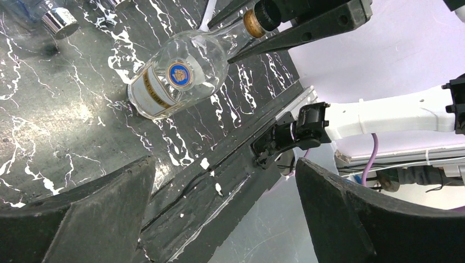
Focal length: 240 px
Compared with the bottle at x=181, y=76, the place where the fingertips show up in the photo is lower.
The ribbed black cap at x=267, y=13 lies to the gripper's right.
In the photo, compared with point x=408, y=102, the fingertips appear lower.
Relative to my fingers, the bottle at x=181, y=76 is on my left.
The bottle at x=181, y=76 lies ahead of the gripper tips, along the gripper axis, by 143 mm.
